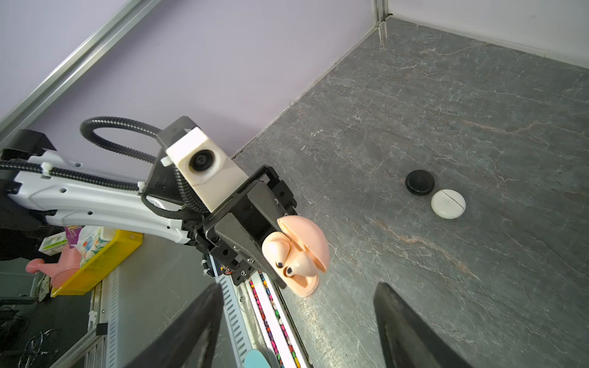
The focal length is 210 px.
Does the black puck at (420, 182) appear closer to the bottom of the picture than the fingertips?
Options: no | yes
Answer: no
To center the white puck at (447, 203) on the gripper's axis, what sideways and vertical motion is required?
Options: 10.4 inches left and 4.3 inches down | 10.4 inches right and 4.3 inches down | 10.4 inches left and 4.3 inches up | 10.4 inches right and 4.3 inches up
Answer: 10.4 inches right and 4.3 inches down
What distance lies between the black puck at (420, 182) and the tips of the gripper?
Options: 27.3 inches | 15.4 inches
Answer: 15.4 inches
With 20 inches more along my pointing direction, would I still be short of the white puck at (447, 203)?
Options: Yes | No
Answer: No
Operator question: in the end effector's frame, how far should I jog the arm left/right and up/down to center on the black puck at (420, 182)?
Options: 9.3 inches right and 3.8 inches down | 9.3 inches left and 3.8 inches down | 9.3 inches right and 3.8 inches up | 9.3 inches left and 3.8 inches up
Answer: 9.3 inches right and 3.8 inches down
